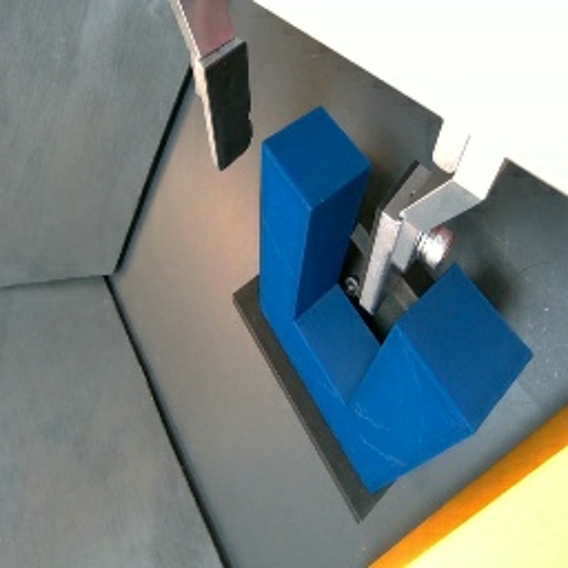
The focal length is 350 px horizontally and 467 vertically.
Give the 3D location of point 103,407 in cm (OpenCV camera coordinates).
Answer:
(-16.3, 8.7, 32.1)

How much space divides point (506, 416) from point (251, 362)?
0.161 meters

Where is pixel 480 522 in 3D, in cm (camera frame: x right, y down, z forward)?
(8.4, 7.4, 14.2)

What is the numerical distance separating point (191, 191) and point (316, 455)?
18.6cm

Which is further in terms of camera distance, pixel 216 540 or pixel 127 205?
pixel 127 205

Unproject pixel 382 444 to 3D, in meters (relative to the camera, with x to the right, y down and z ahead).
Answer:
(0.043, 0.049, 0.141)

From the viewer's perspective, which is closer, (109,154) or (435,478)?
(435,478)

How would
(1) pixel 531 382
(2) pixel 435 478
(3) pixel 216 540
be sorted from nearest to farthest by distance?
1. (1) pixel 531 382
2. (2) pixel 435 478
3. (3) pixel 216 540

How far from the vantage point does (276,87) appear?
239mm

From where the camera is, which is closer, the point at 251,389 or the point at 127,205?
the point at 251,389

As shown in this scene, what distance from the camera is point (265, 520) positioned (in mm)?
258

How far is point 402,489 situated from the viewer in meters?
0.198

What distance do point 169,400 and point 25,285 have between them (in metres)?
0.196

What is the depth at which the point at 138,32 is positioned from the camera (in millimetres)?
269

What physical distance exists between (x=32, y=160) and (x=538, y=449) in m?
0.396

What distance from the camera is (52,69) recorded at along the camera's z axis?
0.281 metres

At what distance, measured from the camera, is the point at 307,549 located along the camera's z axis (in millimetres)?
237

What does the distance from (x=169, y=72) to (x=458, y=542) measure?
0.300 meters

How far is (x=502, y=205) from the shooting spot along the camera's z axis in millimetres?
165

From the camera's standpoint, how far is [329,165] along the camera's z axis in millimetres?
128

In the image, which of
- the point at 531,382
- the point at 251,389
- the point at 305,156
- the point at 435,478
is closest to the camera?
the point at 305,156

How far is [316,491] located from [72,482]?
8.54 inches

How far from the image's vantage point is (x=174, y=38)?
0.270m
